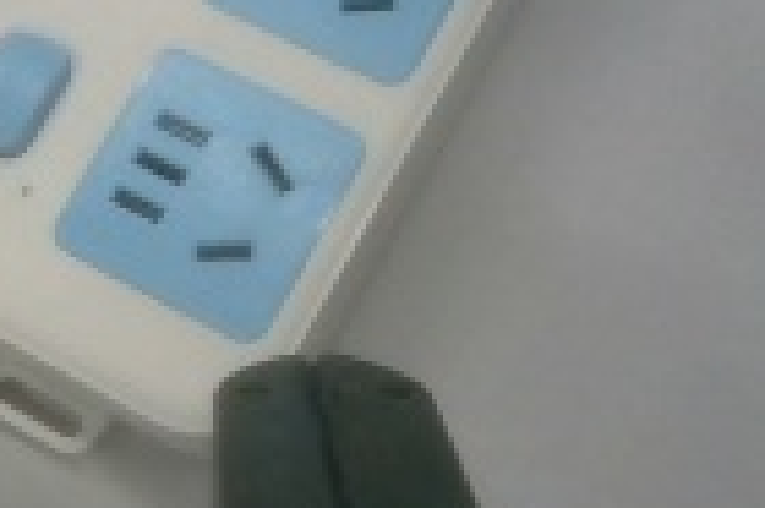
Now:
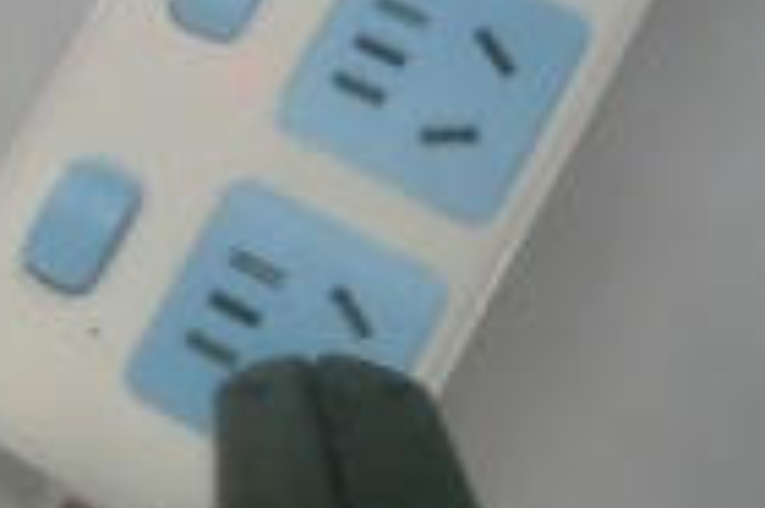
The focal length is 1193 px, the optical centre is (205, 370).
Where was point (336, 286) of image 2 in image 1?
[258, 144]
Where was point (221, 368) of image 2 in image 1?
[146, 223]
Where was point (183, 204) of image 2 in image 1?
[112, 71]
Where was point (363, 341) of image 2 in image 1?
[285, 195]
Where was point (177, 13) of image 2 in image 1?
out of view
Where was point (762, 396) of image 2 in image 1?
[682, 272]
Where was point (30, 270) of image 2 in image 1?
out of view
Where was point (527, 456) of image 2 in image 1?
[454, 332]
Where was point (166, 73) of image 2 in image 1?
out of view
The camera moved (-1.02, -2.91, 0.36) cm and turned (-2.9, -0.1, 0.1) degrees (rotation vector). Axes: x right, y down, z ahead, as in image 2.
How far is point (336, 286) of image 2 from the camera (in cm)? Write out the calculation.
In image 1: (258, 144)
Lens distortion: small
Corrected for the turn = (258, 144) rotated by (2.9, 0.1, -0.1) degrees = (260, 81)
Shift in y = 81 - 286 = -205 px
Pixels from centre = 81 - 370 = -289 px
Depth = (focal length · move down - pixels from centre · move ahead) / shift = (1193 · (-2.91) - (-289) · 0.36) / (-205) = (-3471.63 - (-104.04)) / (-205) = -3367.59 / (-205) = 16.4 cm
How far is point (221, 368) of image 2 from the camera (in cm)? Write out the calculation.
In image 1: (146, 223)
Lens distortion: small
Corrected for the turn = (146, 223) rotated by (2.9, 0.1, -0.1) degrees = (147, 161)
Shift in y = 161 - 368 = -207 px
Pixels from centre = 161 - 370 = -209 px
Depth = (focal length · move down - pixels from centre · move ahead) / shift = (1193 · (-2.91) - (-209) · 0.36) / (-207) = (-3471.63 - (-75.24)) / (-207) = -3396.39 / (-207) = 16.4 cm
